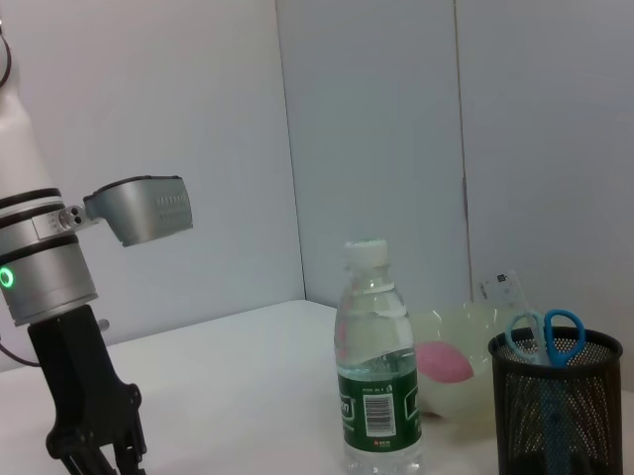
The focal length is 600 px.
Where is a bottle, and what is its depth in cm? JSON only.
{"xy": [376, 366], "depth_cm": 42.5}
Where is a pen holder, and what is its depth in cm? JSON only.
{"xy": [554, 406], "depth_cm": 37.3}
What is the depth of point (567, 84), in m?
0.56
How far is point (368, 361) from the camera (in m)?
0.43
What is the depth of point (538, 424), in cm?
38.1
